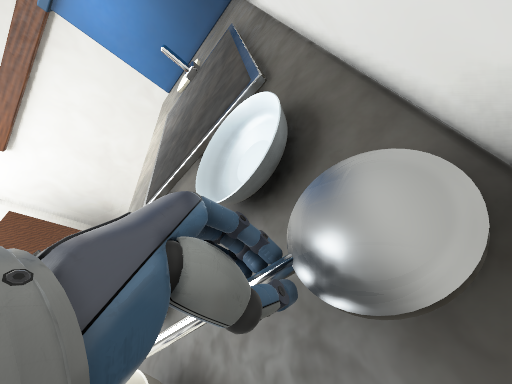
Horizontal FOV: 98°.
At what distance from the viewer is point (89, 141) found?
268.8 cm

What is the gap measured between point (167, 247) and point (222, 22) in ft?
4.843

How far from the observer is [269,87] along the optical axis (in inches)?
16.84

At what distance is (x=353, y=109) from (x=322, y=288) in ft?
0.679

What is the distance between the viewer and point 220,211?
5.17 inches

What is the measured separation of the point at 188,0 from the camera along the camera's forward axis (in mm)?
1270

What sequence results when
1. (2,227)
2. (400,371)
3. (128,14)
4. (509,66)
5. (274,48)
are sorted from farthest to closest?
(2,227) → (128,14) → (274,48) → (400,371) → (509,66)

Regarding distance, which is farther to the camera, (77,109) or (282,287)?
(77,109)

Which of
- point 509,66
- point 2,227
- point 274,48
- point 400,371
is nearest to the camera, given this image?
point 509,66

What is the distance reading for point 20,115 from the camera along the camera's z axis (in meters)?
2.371

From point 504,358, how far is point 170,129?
919 millimetres

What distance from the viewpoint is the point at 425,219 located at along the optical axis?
0.101 meters

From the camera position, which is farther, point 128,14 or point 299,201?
point 128,14

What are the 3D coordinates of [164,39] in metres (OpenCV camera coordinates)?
(-0.566, -0.944, 1.376)

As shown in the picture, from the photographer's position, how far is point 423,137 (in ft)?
0.587

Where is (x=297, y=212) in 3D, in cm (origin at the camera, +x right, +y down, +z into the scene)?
(2.9, 1.4, 15.4)

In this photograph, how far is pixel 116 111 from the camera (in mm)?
2501

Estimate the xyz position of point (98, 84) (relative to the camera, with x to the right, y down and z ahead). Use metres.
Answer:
(-1.623, -1.108, 2.291)

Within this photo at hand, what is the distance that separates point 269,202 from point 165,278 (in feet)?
0.724

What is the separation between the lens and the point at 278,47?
480mm

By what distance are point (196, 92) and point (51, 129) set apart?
9.032 feet

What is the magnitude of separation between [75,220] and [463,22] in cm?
456.5

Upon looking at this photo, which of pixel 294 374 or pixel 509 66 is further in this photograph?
pixel 294 374
